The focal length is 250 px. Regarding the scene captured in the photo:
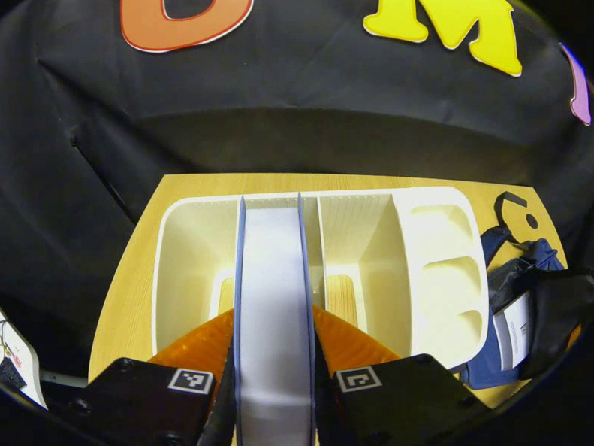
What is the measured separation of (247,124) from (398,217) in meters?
0.34

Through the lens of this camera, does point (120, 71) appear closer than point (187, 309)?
No

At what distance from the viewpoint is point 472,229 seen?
219 mm

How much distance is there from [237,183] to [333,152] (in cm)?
22.6

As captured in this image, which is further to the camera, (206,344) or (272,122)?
(272,122)

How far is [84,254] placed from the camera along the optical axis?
52.3 centimetres

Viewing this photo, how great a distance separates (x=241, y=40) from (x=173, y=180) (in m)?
0.41

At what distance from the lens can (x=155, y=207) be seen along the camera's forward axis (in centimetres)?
48.3

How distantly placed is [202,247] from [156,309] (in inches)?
5.11

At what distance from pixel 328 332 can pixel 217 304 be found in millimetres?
273

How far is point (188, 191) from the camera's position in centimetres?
50.9

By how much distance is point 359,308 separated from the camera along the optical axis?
339 mm

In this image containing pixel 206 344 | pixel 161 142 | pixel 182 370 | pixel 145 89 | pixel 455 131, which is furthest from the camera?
pixel 161 142

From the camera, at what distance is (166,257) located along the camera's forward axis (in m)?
0.21

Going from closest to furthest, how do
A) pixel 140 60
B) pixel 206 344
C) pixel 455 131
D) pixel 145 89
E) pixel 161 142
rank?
pixel 206 344 → pixel 140 60 → pixel 145 89 → pixel 455 131 → pixel 161 142

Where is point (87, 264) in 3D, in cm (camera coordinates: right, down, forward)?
(-67.2, 16.8, 54.0)

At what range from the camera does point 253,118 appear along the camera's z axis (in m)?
0.41

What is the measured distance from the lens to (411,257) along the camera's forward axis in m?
0.22

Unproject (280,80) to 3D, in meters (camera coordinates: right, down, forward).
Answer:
(-0.022, -0.275, 0.341)

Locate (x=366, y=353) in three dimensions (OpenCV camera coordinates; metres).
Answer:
(0.031, 0.064, 0.086)

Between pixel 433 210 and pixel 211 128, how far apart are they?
42.8 cm

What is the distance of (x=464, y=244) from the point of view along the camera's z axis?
21.8cm
